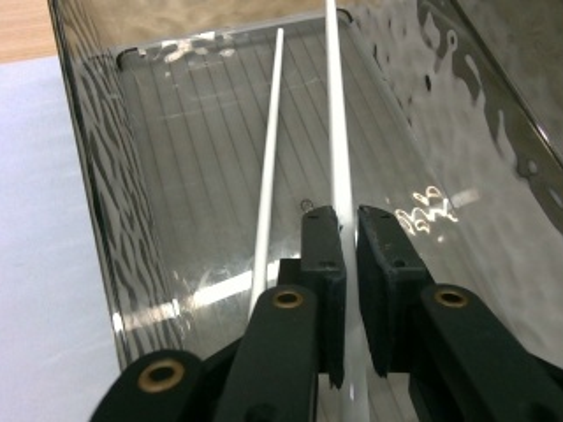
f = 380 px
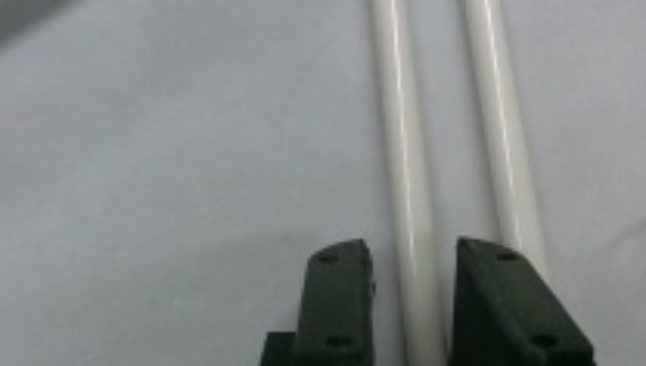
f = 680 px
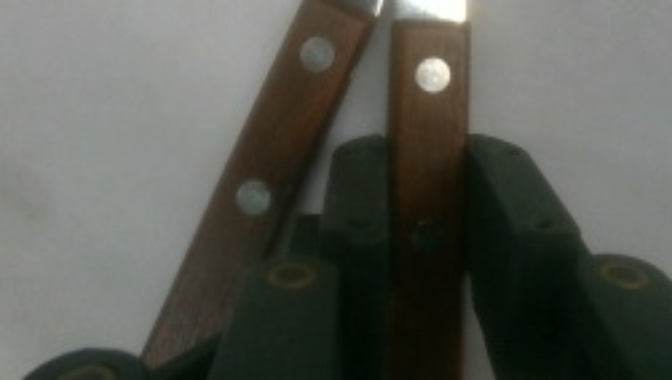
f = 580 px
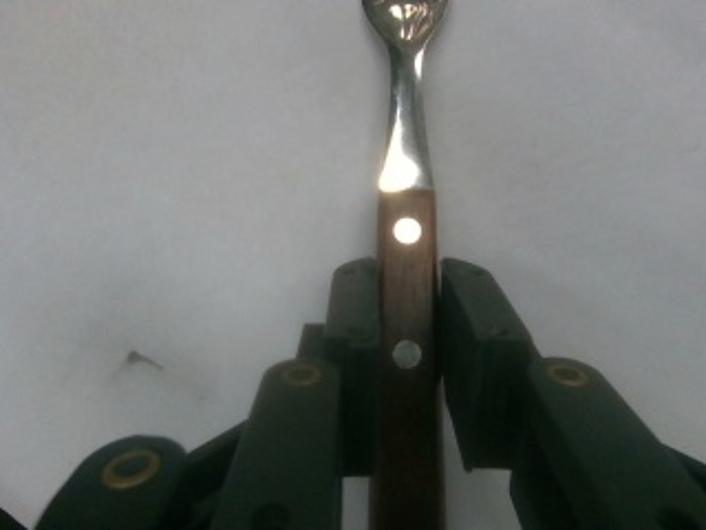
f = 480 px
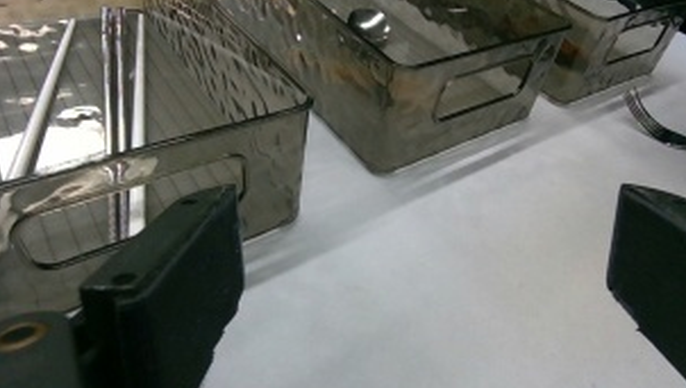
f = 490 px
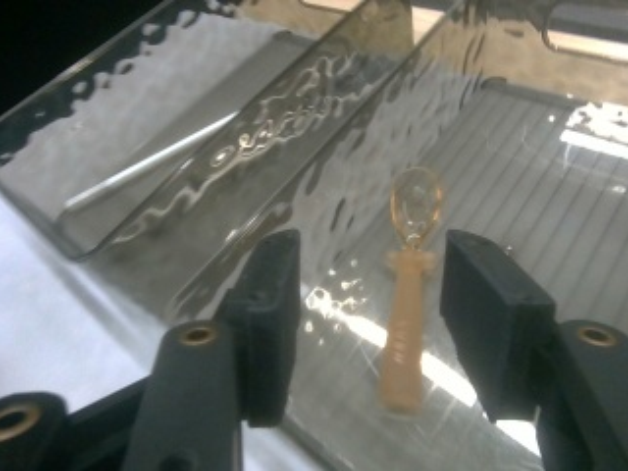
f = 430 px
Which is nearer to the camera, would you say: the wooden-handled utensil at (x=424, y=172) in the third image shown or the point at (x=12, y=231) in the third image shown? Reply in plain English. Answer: Out of the wooden-handled utensil at (x=424, y=172) in the third image shown and the point at (x=12, y=231) in the third image shown, closest to the camera is the wooden-handled utensil at (x=424, y=172) in the third image shown.
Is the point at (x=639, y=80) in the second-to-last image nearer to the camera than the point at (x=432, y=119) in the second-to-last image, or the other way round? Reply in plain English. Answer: Comparing the point at (x=432, y=119) in the second-to-last image and the point at (x=639, y=80) in the second-to-last image, the smaller distance from the camera belongs to the point at (x=432, y=119) in the second-to-last image.
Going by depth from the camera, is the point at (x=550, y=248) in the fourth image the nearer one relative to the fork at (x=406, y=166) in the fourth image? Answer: No.
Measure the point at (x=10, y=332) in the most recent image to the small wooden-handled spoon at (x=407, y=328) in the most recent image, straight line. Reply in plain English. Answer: From the point at (x=10, y=332) in the most recent image to the small wooden-handled spoon at (x=407, y=328) in the most recent image it is 9.6 inches.
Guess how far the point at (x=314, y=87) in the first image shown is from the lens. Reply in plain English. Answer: The point at (x=314, y=87) in the first image shown lies at roughly 8.9 inches from the camera.
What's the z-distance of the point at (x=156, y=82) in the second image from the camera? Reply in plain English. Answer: Along the camera's viewing axis, the point at (x=156, y=82) in the second image is 4.7 inches out.
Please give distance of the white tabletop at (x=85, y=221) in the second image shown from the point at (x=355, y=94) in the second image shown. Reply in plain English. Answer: The Euclidean distance from the white tabletop at (x=85, y=221) in the second image shown to the point at (x=355, y=94) in the second image shown measures 2.0 inches.
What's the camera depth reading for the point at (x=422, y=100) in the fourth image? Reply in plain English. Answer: From where the picture was taken, the point at (x=422, y=100) in the fourth image is about 4.8 inches away.
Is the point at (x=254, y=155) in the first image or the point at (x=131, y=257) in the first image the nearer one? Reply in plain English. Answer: Comparing how far the point at (x=254, y=155) in the first image and the point at (x=131, y=257) in the first image are from the camera, the nearer is the point at (x=131, y=257) in the first image.
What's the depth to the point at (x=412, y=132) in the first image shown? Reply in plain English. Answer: The point at (x=412, y=132) in the first image shown is at a depth of 8.3 inches.
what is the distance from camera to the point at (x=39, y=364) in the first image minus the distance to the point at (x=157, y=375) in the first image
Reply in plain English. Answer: The camera's distance to the point at (x=39, y=364) in the first image is greater than its distance to the point at (x=157, y=375) in the first image by 4.4 inches.
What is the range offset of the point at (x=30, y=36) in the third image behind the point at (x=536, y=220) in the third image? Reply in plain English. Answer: Along the depth axis, the point at (x=30, y=36) in the third image lies beyond the point at (x=536, y=220) in the third image by 1.7 inches.
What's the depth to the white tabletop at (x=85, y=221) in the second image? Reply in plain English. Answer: The image puts the white tabletop at (x=85, y=221) in the second image at a depth of 4.5 inches.
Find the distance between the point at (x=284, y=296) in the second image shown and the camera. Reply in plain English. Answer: The point at (x=284, y=296) in the second image shown lies at roughly 4.5 inches from the camera.
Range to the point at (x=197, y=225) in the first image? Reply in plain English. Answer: Seen from the camera, the point at (x=197, y=225) in the first image lies at a depth of 7.6 inches.
